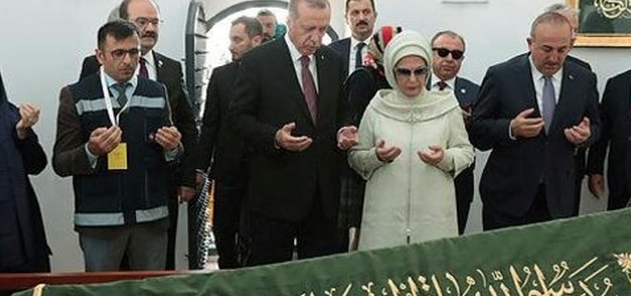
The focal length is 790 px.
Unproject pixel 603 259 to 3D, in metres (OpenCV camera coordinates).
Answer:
(0.69, 0.27, 1.89)

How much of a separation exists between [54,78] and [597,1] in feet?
11.0

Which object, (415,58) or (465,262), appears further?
(415,58)

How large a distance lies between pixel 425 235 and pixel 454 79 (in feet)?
5.63

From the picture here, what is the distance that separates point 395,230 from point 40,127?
2.52 m

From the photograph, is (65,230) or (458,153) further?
(65,230)

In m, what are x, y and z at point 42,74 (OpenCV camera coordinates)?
(-1.58, -0.42, 4.60)

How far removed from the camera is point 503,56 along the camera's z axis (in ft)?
17.4

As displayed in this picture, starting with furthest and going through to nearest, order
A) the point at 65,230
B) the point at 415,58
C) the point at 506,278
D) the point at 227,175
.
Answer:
1. the point at 65,230
2. the point at 227,175
3. the point at 415,58
4. the point at 506,278

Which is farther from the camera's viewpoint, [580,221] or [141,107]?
[141,107]

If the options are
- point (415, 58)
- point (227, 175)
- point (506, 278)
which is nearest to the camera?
point (506, 278)

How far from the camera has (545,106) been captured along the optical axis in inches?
140

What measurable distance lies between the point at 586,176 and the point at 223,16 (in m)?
2.70

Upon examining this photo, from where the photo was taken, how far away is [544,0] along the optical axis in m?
5.18

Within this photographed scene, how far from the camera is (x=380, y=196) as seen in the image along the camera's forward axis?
10.1 feet

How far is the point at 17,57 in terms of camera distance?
4.51 meters

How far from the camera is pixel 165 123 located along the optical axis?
333 cm

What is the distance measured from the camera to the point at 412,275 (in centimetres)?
188

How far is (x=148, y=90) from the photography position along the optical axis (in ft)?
10.8

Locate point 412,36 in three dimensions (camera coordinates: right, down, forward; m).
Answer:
(0.38, -0.43, 3.10)

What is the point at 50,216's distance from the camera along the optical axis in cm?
468

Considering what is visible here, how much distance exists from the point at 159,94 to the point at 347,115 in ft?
2.64

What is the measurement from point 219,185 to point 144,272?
71.4 inches
